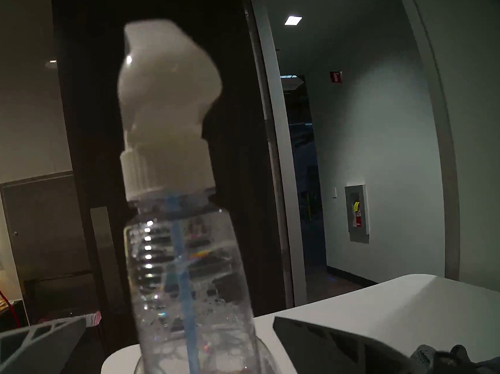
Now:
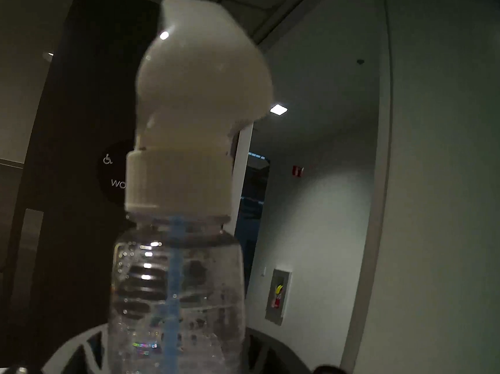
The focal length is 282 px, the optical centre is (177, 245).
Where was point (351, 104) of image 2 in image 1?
out of view
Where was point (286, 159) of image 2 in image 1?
[320, 69]
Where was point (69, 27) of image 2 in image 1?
[60, 27]
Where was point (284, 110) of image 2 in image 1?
[298, 19]
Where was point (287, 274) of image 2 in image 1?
[361, 188]
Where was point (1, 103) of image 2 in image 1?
[29, 124]
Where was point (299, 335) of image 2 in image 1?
[390, 247]
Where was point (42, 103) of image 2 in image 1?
[66, 108]
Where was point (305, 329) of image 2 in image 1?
[395, 239]
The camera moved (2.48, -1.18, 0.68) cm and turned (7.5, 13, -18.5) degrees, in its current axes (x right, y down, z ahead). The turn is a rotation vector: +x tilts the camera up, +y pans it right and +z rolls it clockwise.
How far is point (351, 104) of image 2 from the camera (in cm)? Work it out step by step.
Same point in image 1: out of view, so can't triangulate
Estimated depth ≈ 224.9 cm
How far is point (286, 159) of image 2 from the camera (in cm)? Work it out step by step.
Same point in image 1: (320, 69)
Lens distortion: too large to triangulate
Estimated depth ≈ 358.9 cm
